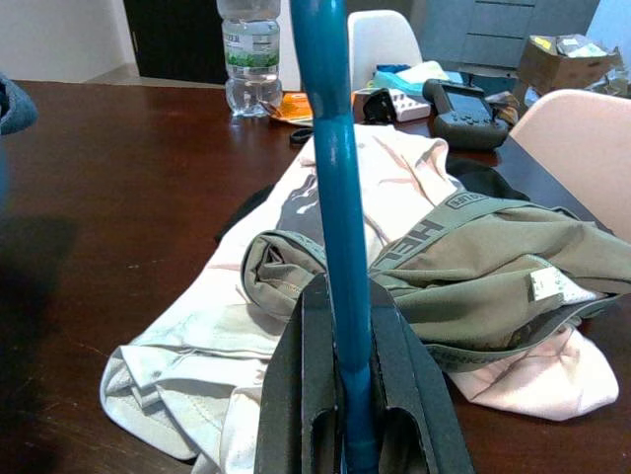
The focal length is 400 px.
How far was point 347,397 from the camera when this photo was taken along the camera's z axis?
7.2 cm

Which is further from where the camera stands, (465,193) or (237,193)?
(237,193)

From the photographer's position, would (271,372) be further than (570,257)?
No

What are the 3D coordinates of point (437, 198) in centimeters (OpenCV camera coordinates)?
(9.4, -2.5, 31.1)

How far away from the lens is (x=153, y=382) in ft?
0.708

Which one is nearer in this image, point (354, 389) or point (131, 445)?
point (354, 389)

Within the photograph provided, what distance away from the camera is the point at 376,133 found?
354mm

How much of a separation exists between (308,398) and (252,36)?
21.20 inches

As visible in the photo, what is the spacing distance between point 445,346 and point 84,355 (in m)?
0.219

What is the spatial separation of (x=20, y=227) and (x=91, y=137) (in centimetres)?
19.7

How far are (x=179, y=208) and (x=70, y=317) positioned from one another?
0.147 metres

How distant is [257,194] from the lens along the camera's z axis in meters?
0.406

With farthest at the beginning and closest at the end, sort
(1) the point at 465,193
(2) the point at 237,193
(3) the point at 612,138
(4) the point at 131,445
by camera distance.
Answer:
(3) the point at 612,138 → (2) the point at 237,193 → (1) the point at 465,193 → (4) the point at 131,445

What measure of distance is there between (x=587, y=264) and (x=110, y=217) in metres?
0.378

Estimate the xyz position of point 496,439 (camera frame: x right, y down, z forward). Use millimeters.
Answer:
(98, 114, 216)

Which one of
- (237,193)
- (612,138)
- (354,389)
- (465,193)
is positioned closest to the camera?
(354,389)

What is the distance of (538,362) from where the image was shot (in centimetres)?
23.1

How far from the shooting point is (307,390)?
68 millimetres

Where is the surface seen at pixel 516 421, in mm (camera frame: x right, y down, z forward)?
(114, 109, 227)

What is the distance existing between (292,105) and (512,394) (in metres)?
0.515

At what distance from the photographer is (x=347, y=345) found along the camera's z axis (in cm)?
6.9

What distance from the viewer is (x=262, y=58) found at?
1.768 ft

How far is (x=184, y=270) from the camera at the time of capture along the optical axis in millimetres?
321
